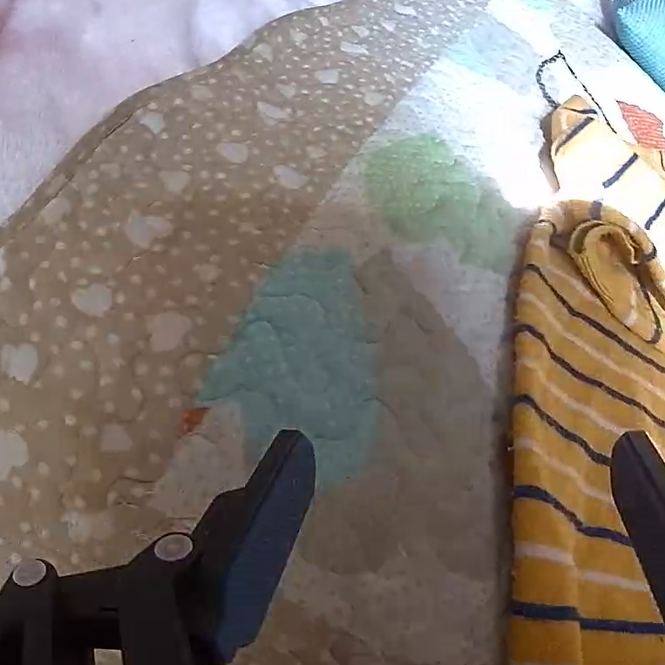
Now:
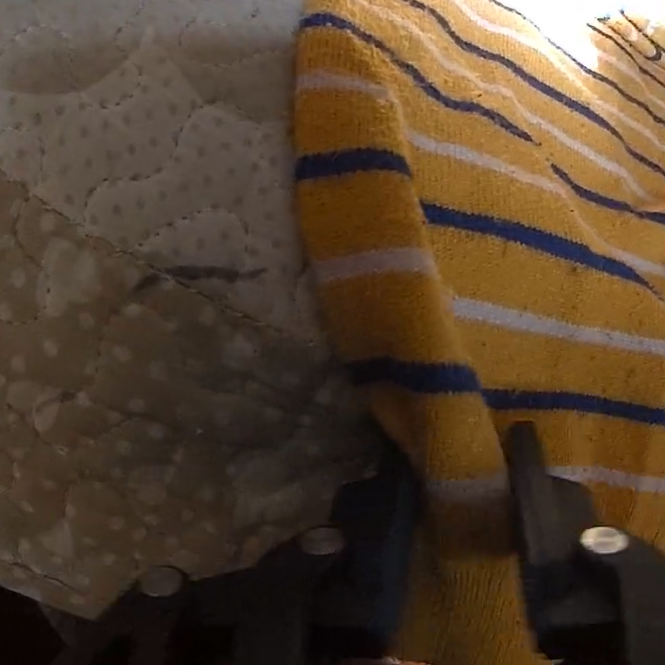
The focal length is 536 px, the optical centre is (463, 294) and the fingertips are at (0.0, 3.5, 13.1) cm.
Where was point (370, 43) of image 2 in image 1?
[554, 506]
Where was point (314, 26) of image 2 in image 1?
[520, 500]
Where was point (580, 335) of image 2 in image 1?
out of view
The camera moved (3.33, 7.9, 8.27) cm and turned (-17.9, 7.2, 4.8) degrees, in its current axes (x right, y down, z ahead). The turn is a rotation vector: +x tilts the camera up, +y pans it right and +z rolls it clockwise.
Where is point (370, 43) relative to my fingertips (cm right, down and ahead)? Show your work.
Same point in image 1: (554, 506)
Lens distortion: too large to triangulate
Depth by eye ≈ 12.3 cm
Right of the camera ≈ -2.3 cm
Down from the camera ≈ -6.3 cm
From the fingertips = (right, down, depth) - fingertips = (-2.3, -6.3, 12.3) - (0.0, 3.5, 13.1) = (-2.3, -9.8, -0.8) cm
Between the fingers? no
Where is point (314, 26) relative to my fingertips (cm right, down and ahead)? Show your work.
Same point in image 1: (520, 500)
Lens distortion: too large to triangulate
Depth by eye ≈ 11.4 cm
Right of the camera ≈ -3.6 cm
Down from the camera ≈ -6.5 cm
From the fingertips = (right, down, depth) - fingertips = (-3.6, -6.5, 11.4) - (0.0, 3.5, 13.1) = (-3.6, -10.0, -1.7) cm
Between the fingers? no
